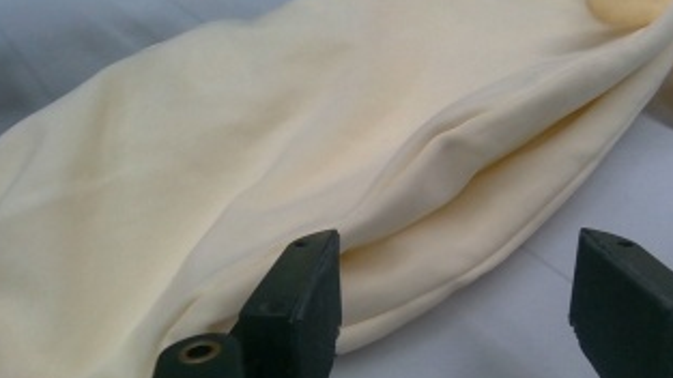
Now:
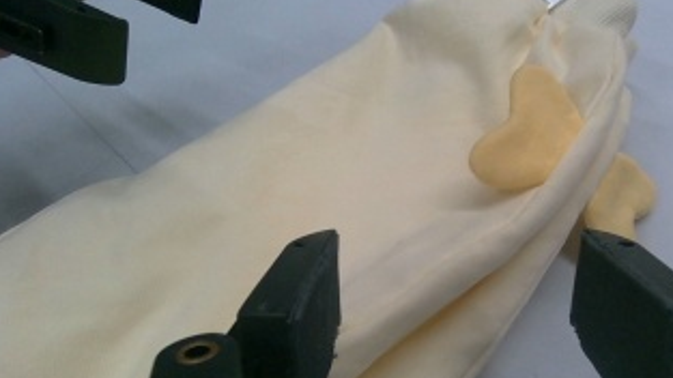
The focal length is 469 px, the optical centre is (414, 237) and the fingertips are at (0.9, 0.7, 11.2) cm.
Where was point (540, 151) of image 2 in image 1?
out of view
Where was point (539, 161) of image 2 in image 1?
[647, 5]
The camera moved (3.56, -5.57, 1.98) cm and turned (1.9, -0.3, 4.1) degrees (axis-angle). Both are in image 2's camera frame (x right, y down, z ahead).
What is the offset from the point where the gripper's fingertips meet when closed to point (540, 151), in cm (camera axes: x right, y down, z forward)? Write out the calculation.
Match in image 1: out of view, so can't triangulate
Depth ≈ 14.4 cm
Right of the camera = (x − centre x) × depth / focal length = (540 − 414) × 14.4 / 469 = 3.9 cm
Down from the camera = (y − centre y) × depth / focal length = (151 − 237) × 14.4 / 469 = -2.6 cm
From the fingertips = (right, down, depth) − fingertips = (3.9, -2.6, 14.4) − (0.9, 0.7, 11.2) = (3.0, -3.3, 3.2) cm
Would the fingertips close on that exact spot? no
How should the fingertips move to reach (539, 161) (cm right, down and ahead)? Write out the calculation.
Match in image 1: (647, 5)
Lens distortion: small
Without the rotation = (647, 5) rotated by (-1.9, 0.3, -4.1) degrees = (630, 8)
Parallax in y = 8 − 161 = -153 px
Pixels from centre = 8 − 237 = -229 px
Depth = (focal length × move down − pixels from centre × move ahead) / parallax = (469 × (-5.57) − (-229) × 1.98) / (-153) = (-2612.33 − (-453.42)) / (-153) = -2158.91 / (-153) = 14.1 cm
Right of the camera = (x − centre x) × depth / focal length = (539 − 414) × 14.1 / 469 = 3.8 cm
Down from the camera = (y − centre y) × depth / focal length = (161 − 237) × 14.1 / 469 = -2.3 cm
From the fingertips = (right, down, depth) − fingertips = (3.8, -2.3, 14.1) − (0.9, 0.7, 11.2) = (2.9, -3.0, 2.9) cm
Would the fingertips close on that exact spot? no
